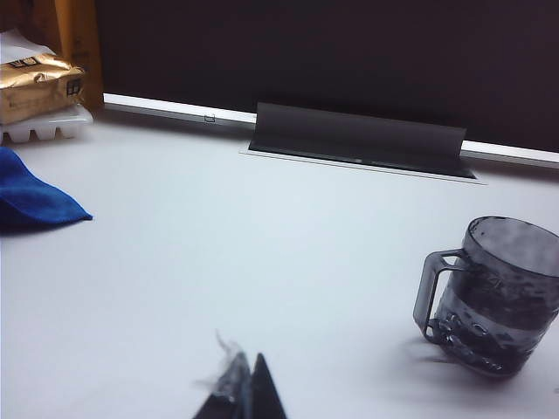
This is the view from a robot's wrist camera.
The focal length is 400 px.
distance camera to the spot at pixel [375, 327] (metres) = 0.327
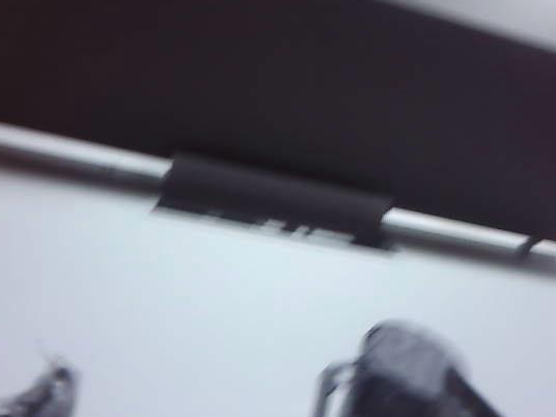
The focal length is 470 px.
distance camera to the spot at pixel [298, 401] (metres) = 0.408
